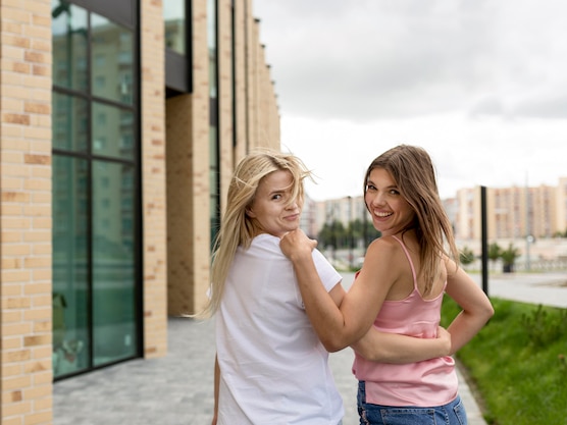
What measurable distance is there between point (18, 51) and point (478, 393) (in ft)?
19.4

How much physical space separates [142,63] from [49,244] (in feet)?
15.5

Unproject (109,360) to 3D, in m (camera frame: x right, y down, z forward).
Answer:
(-2.38, 2.03, 7.89)

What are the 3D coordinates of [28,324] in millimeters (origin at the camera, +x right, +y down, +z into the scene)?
(-1886, 828, 4245)

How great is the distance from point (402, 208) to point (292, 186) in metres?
0.36

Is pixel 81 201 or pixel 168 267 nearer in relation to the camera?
pixel 81 201

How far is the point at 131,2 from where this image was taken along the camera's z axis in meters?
8.41

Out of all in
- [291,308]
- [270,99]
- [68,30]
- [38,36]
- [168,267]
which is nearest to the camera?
[291,308]

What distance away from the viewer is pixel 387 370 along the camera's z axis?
1.84 m

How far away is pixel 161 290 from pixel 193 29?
243 inches

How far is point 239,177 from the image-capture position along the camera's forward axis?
181 centimetres

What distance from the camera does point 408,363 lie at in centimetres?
182

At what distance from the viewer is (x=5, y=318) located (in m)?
4.12

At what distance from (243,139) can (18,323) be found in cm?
1617

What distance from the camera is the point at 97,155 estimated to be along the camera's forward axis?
7744 mm

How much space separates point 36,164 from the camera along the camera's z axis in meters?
4.34

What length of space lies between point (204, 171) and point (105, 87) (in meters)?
4.89

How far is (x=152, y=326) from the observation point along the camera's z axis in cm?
842

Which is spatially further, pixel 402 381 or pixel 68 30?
pixel 68 30

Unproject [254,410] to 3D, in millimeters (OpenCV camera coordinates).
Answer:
(-88, 597, 1741)

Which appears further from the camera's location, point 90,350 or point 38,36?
point 90,350

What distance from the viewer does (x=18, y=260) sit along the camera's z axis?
4202 millimetres

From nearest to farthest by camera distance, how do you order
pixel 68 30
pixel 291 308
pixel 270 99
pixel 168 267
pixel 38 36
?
pixel 291 308, pixel 38 36, pixel 68 30, pixel 168 267, pixel 270 99
